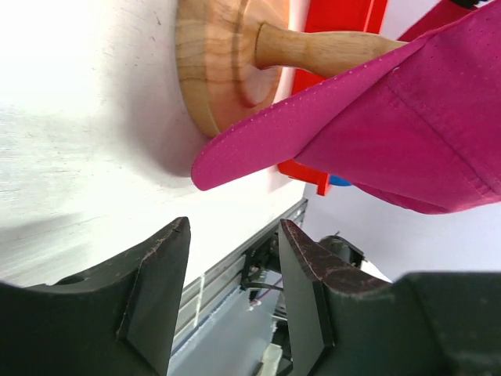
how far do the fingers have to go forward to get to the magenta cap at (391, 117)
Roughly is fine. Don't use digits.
four centimetres
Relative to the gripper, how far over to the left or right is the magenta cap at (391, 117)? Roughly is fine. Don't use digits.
right: eight centimetres
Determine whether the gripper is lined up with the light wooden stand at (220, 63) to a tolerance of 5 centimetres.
yes
